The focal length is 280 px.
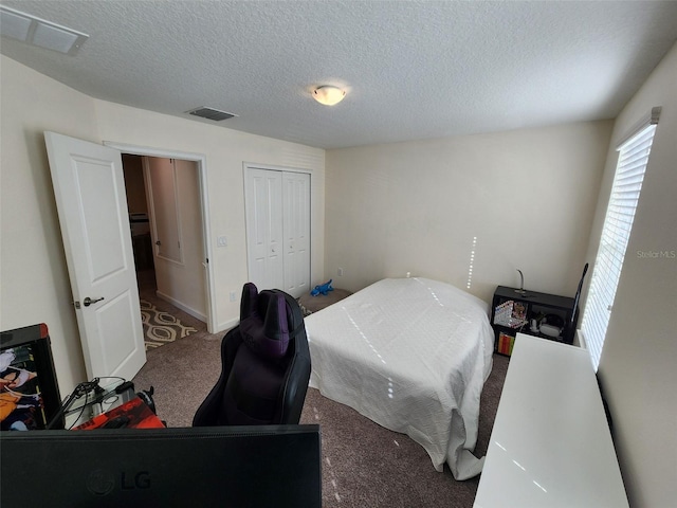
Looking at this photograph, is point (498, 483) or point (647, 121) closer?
point (498, 483)

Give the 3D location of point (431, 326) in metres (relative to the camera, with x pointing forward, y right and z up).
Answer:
(2.37, 0.79, -0.62)

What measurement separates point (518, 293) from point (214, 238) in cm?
321

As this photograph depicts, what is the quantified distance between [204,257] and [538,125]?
3580mm

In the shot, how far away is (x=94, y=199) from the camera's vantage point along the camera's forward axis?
1989 millimetres

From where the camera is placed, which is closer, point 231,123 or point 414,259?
point 231,123

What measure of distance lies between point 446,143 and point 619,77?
5.40ft

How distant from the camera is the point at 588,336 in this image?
1946mm

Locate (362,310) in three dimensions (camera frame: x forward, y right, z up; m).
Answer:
(2.69, 0.23, -0.55)

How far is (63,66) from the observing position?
1553 mm

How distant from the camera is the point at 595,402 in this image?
3.91 feet

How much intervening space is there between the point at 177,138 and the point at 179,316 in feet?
7.18

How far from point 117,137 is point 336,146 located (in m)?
2.46

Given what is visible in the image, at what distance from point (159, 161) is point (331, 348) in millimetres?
3197

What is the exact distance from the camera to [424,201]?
3393 millimetres

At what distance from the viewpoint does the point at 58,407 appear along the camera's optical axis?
2.82ft

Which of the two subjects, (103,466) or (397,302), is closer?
(103,466)

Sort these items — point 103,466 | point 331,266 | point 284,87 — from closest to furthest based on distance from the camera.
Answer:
point 103,466
point 284,87
point 331,266

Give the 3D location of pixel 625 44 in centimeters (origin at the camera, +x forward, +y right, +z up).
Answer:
(123, 127, 92)

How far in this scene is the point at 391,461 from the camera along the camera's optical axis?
67.4 inches

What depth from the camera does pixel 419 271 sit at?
3537 mm

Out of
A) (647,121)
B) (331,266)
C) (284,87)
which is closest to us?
(647,121)

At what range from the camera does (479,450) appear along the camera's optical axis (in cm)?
178
